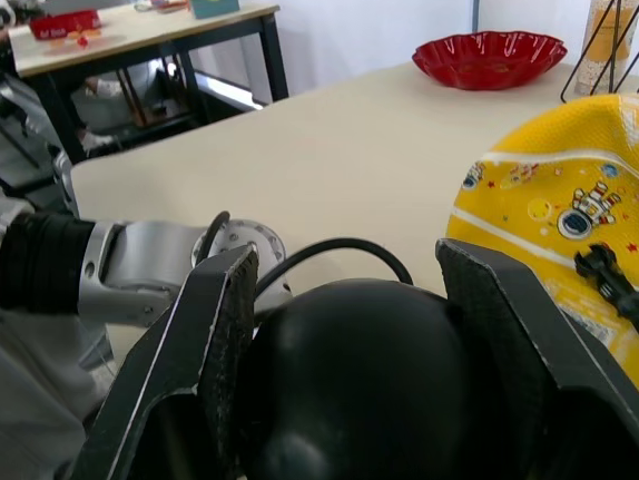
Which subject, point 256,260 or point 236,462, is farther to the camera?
point 256,260

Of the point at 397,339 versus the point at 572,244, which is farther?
the point at 572,244

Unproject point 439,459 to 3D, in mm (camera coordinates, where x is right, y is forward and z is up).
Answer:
(17, 64, -32)

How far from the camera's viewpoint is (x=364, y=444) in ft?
0.210

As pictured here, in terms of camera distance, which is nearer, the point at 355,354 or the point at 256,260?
the point at 355,354

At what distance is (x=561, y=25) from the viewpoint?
2.553 feet

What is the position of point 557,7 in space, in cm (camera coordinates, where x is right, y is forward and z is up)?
(42.5, 77.3, 41.6)

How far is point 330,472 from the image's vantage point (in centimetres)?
6.3

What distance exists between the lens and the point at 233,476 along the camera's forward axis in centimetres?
7.3

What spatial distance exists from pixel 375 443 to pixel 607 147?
0.742 ft

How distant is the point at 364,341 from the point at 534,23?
3.109 feet

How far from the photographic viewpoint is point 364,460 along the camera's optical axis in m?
0.063

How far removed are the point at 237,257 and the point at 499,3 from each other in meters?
0.988

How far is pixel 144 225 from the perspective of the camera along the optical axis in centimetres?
25.5

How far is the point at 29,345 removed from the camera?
2.588 ft

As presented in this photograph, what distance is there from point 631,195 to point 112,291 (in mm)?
281

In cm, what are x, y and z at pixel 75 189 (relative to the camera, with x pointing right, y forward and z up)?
(-35.2, 61.2, 7.2)

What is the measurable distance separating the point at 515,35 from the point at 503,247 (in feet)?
2.135

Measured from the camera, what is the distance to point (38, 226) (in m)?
0.248

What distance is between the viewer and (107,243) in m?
0.249

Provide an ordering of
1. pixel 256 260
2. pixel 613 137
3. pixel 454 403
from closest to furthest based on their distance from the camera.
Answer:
pixel 454 403
pixel 256 260
pixel 613 137

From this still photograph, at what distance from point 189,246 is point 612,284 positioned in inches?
8.92

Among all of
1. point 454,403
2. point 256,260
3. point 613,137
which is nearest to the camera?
point 454,403
